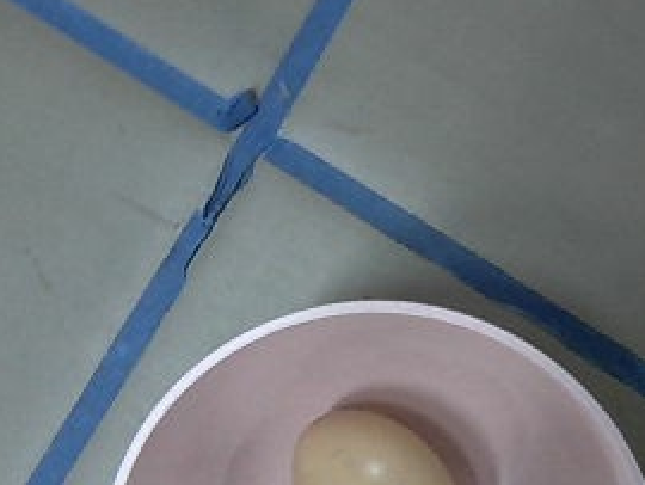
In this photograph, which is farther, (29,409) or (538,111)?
(29,409)

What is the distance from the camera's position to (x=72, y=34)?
14.42 inches

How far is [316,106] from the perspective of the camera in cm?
35.4

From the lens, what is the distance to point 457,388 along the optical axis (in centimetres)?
33.7

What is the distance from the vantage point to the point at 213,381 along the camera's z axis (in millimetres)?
299

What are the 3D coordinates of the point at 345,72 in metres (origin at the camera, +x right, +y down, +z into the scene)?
(0.008, -0.053, 0.352)

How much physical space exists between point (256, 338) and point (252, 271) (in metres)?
0.069

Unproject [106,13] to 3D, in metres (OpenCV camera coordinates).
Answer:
(-0.066, -0.071, 0.364)

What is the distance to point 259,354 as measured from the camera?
30.4cm

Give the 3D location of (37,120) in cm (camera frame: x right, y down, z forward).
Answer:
(-8.9, -3.8, 37.0)

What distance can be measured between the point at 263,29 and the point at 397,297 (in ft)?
0.307

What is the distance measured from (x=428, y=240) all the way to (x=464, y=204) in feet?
0.053

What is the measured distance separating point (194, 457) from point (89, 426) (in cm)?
6.6

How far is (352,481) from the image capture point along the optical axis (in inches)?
12.88

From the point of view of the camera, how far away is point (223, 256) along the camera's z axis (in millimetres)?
362

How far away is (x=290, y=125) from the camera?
35.6 centimetres

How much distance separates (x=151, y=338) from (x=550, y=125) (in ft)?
0.475

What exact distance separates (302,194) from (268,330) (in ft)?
0.243

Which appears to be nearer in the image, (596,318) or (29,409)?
(596,318)

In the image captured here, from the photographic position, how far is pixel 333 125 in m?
0.354
